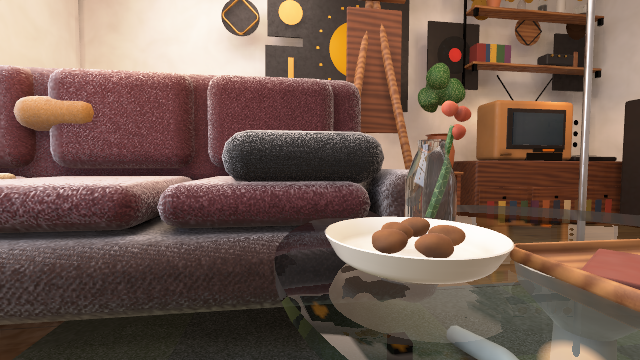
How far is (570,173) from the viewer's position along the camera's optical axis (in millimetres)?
3195

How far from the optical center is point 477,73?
3.568 metres

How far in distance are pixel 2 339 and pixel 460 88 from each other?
11.941 feet

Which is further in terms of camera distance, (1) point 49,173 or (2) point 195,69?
(2) point 195,69

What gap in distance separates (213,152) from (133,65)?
2.641 m

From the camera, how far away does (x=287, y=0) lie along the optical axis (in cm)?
319.3

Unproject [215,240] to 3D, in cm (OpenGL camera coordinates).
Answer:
(-29.5, -17.1, -83.5)

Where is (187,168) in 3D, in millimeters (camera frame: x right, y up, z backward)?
(-658, 57, -1470)

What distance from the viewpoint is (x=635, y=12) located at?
3581 mm

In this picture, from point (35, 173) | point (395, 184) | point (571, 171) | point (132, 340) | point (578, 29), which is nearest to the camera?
point (395, 184)

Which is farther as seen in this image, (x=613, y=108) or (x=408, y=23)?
(x=613, y=108)

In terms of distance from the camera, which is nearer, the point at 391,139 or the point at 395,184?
the point at 395,184

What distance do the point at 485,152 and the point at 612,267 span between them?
10.630 ft

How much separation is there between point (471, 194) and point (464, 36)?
6.180ft

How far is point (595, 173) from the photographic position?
10.629 feet

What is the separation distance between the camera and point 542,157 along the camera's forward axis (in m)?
3.211

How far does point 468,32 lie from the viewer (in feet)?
11.569

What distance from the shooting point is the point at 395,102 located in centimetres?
224.2

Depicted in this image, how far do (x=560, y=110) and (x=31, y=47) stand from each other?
516.6cm

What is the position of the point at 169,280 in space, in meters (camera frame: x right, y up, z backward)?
(-0.392, -0.262, -0.770)

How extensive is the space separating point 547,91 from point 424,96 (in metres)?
2.133

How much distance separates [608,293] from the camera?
35.6cm

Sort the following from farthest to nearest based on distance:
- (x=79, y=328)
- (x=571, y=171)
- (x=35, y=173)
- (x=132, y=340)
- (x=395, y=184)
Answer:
(x=571, y=171) > (x=35, y=173) > (x=79, y=328) > (x=132, y=340) > (x=395, y=184)
